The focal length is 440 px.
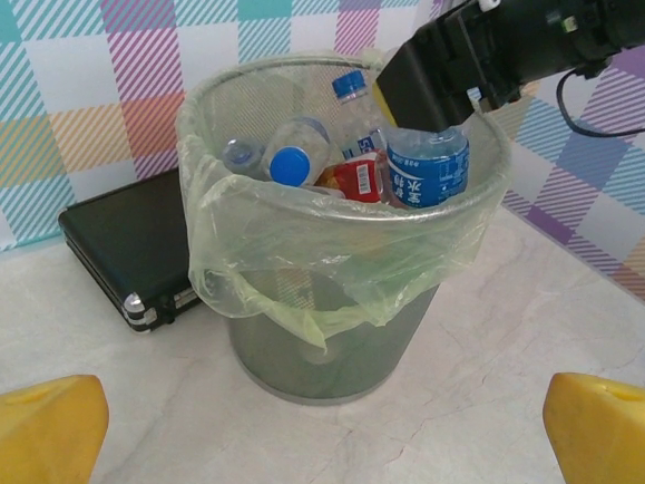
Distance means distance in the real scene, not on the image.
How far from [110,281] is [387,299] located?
13.18 inches

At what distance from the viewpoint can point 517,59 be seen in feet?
0.813

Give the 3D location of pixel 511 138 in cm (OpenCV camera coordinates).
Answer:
(35.4, -19.3, 81.2)

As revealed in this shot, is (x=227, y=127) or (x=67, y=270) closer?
(x=227, y=127)

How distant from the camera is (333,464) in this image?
426 millimetres

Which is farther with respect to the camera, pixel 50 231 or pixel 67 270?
pixel 50 231

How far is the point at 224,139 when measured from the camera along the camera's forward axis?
400 millimetres

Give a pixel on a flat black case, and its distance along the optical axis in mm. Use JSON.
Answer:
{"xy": [128, 245], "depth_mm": 520}

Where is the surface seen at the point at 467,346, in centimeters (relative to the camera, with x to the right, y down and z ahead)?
(18.0, 13.0, 54.7)

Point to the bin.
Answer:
[330, 347]

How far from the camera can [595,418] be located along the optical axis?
0.079 metres

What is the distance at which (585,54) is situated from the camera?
0.228m

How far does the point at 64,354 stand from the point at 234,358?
18.7cm

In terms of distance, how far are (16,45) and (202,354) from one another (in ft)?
1.315

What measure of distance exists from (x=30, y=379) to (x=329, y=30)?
2.053ft

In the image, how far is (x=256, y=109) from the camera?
0.420 m

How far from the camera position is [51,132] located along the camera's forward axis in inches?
21.59

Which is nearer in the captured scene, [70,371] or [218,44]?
[70,371]

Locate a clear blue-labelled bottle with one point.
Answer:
(428, 168)

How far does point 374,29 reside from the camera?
74.5cm
